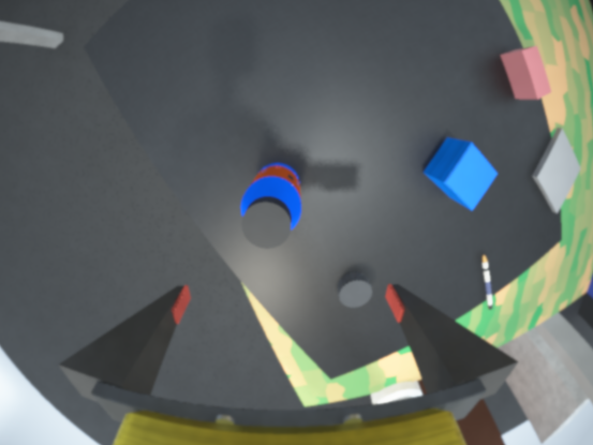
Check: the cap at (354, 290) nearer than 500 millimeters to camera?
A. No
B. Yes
B.
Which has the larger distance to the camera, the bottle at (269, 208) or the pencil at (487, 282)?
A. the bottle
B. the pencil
B.
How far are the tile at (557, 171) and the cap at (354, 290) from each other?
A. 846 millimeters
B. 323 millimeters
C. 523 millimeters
B.
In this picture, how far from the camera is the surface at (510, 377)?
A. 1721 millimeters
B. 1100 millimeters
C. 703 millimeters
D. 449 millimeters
B.
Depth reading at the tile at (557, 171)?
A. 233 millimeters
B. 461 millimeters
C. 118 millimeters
A.
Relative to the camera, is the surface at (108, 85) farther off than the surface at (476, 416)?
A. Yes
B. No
B.
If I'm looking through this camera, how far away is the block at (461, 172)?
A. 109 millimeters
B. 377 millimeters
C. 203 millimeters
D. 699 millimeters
C.
